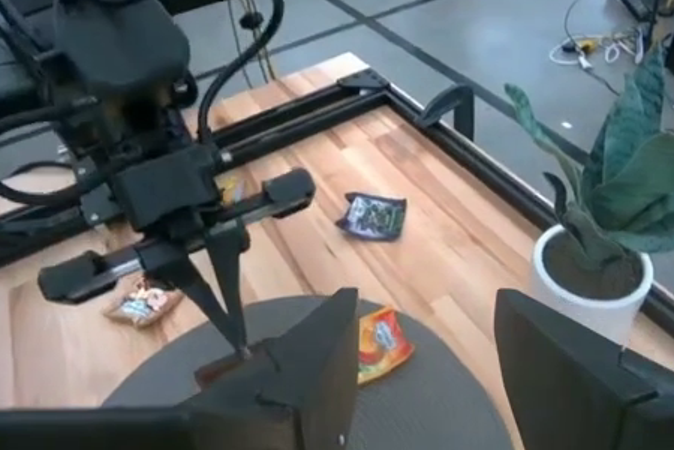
Given the gripper's current pointing direction, how far ahead of the fingertips is the potted green plant at (613, 192)? I need it in m. -> 0.223 m.
In which direction and by how much should the end effector translate sideways to align with the potted green plant at (613, 192)? I need it in m. -> Right by 0.144 m.
